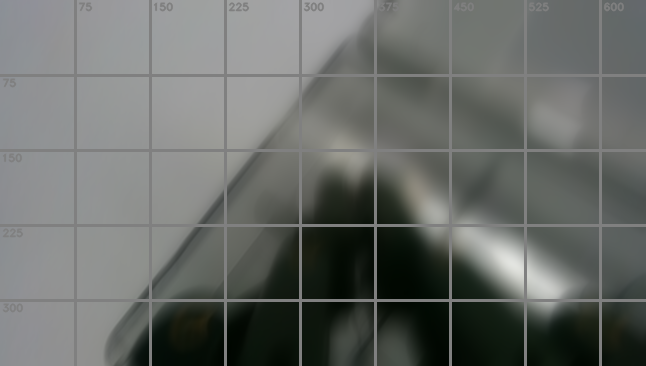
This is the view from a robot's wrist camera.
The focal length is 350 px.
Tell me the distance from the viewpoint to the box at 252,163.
11.0 cm.

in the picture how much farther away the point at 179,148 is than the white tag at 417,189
3.4 cm.

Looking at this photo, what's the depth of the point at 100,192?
17.4 cm.

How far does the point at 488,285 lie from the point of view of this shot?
6.1 cm.

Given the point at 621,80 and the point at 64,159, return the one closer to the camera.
The point at 621,80.

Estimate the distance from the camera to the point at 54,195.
18.0 cm.

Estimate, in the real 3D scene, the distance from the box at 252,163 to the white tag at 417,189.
6.6 cm.

